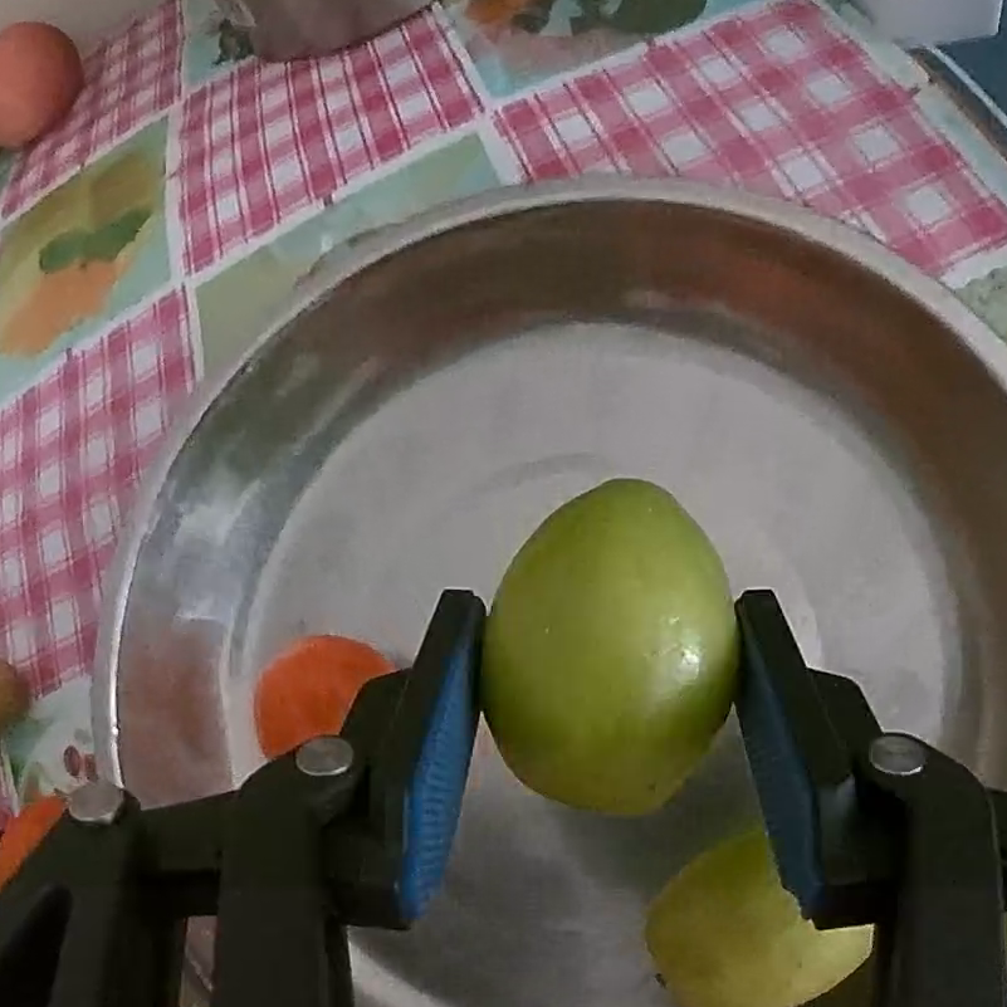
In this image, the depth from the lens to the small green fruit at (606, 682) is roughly 10.1 centimetres.
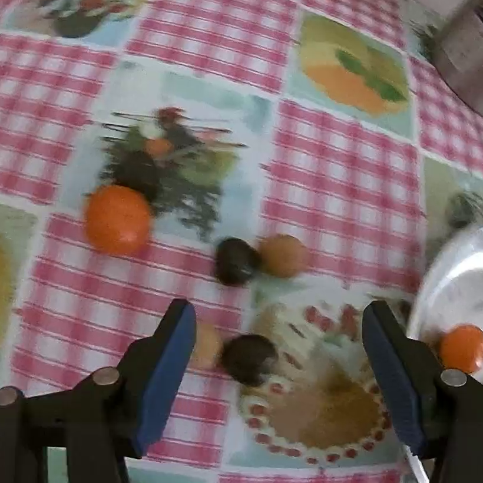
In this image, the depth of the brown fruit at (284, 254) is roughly 19.2 centimetres.
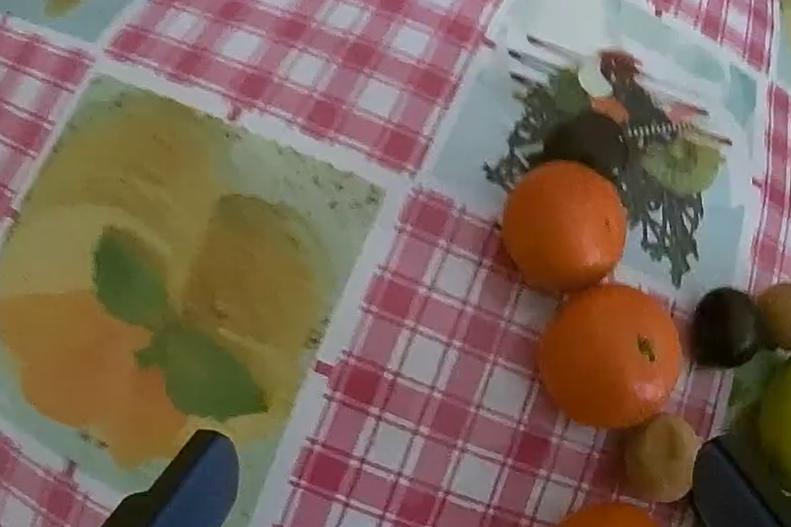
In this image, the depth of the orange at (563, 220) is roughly 14.0 centimetres.
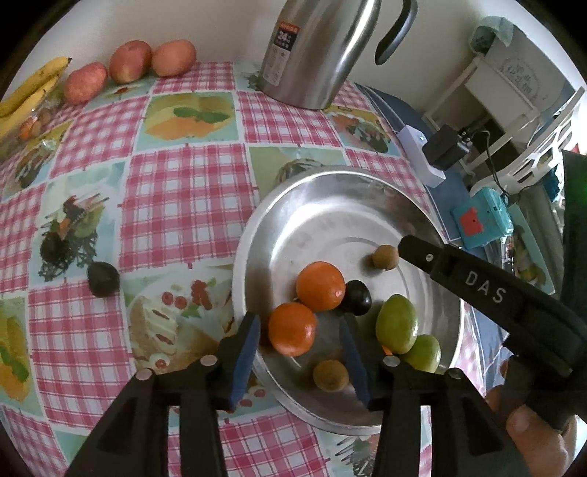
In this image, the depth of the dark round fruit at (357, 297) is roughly 16.6 centimetres.
